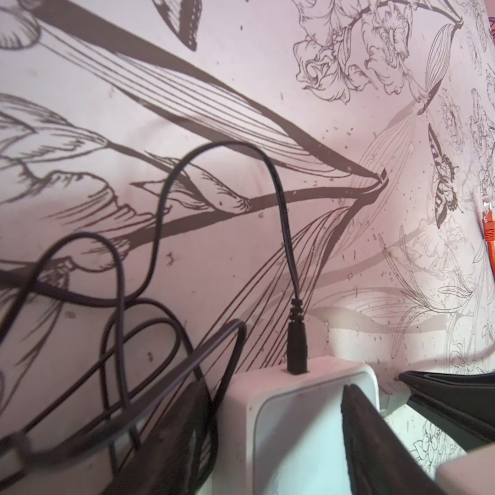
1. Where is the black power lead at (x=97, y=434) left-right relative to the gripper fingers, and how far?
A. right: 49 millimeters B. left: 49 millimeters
B. left: 49 millimeters
